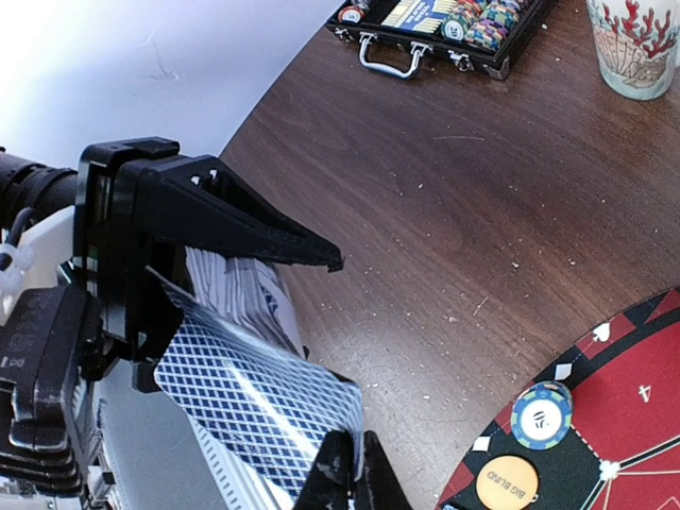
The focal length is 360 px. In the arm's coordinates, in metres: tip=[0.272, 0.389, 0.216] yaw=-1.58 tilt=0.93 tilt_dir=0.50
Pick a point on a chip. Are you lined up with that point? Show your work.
Chip: pixel (542, 411)
Spot straight below the gripper: (495, 398)
Gap right in the image ≈ 0.040 m
Gap up in the image ≈ -0.010 m
Image right, in the arm's axes = (cos(yaw), sin(yaw)) = (cos(-1.58), sin(-1.58)) = (-0.009, -1.000)
Image up, in the arm's axes = (-sin(yaw), cos(yaw)) = (1.000, -0.009)
Move = gap right · image right + gap up · image up = 0.040 · (-0.009, -1.000) + (-0.010) · (1.000, -0.009) = (-0.010, -0.040) m
Goal = tip + move = (0.272, 0.389) + (-0.010, -0.040) = (0.262, 0.349) m
Distance to move = √((-0.010)² + (-0.040)²) = 0.041 m
Lined up (within 0.02 m)? 0.041 ≥ 0.02, so no
